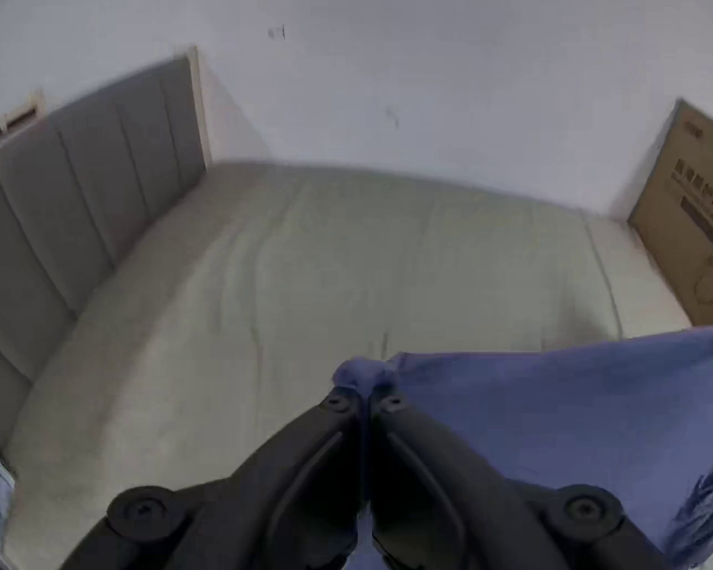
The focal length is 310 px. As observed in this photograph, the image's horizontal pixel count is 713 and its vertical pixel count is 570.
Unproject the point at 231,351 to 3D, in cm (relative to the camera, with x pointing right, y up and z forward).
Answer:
(-19.2, -10.5, 45.7)

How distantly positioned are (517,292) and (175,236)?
74.6 cm

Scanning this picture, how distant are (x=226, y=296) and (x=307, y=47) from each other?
0.651 meters

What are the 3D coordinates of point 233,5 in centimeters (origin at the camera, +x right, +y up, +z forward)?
(-33.5, 72.6, 56.3)

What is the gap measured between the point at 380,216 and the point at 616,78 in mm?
801

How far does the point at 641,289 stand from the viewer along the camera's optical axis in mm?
593

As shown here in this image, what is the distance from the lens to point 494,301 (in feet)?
1.814

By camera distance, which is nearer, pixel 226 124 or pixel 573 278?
pixel 573 278

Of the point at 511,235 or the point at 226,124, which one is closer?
the point at 511,235

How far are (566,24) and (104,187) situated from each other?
1.151 m

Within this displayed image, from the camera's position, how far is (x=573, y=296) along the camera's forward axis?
1.860ft

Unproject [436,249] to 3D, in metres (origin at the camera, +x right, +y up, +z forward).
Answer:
(0.169, 0.074, 0.645)

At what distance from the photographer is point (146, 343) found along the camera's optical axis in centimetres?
44.6

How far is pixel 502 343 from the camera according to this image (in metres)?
0.489

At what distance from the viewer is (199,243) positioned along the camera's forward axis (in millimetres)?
623

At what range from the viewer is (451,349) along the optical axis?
480 mm

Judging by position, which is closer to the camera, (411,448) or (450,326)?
(411,448)

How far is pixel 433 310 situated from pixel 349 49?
2.189 ft

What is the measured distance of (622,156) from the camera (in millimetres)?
698

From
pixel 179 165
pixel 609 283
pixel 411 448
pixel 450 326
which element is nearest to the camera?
pixel 411 448

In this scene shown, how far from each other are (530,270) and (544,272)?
38 millimetres

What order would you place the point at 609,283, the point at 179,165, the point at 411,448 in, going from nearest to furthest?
the point at 411,448 → the point at 609,283 → the point at 179,165

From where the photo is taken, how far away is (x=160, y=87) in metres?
0.571
